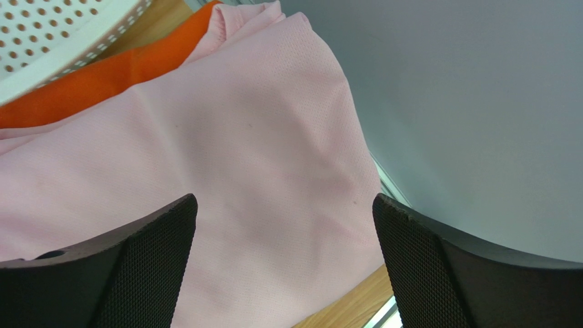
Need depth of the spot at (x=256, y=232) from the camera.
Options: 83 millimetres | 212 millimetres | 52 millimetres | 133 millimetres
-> 212 millimetres
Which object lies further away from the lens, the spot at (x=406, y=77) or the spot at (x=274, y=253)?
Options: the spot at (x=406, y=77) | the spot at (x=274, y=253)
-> the spot at (x=406, y=77)
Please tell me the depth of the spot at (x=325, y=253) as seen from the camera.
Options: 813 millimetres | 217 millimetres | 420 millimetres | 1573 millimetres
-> 217 millimetres
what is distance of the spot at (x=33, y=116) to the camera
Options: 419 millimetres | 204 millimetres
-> 204 millimetres
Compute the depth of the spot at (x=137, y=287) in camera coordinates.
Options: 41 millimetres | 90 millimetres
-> 90 millimetres
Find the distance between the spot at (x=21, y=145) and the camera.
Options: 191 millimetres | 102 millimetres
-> 191 millimetres
